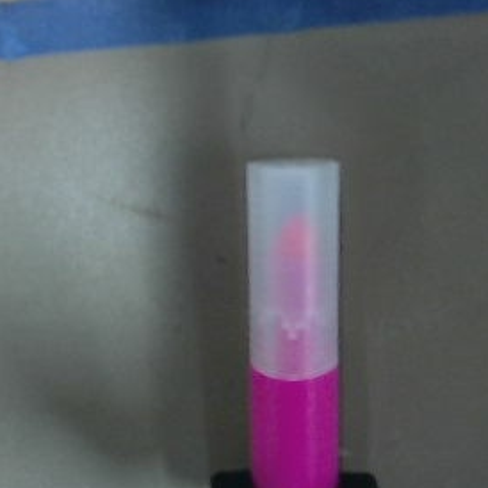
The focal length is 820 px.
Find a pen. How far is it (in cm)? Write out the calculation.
Pixel: (292, 195)
Opposite edges: (252, 406), (337, 406)
Span in pixels = 337 - 252 = 85 px
Actual span ≈ 1.5 cm
Depth = focal length · actual span / span in pixels = 820 · 1.5 / 85 = 14.5 cm
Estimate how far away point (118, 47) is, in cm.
14.6
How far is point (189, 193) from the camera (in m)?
0.15
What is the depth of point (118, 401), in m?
0.16
